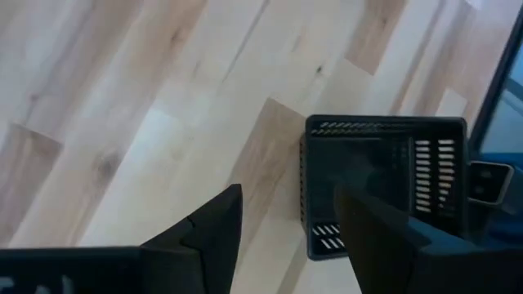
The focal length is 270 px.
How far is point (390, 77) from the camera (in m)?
0.287
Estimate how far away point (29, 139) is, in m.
0.206
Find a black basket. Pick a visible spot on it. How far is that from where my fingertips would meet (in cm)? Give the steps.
Where the fingertips would meet: at (288, 195), depth ≈ 11.0 cm
Black basket: at (393, 156), depth ≈ 28.6 cm
Forward = object depth − fingertip depth = 28.6 − 11.0 = 17.6 cm
Right of the fingertips ≈ 13.0 cm
Down from the fingertips ≈ -1.2 cm
Total distance = √(forward² + right² + down²) = √(17.6² + 13.0² + (-1.2)²) = 21.9 cm
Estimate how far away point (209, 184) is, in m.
0.241
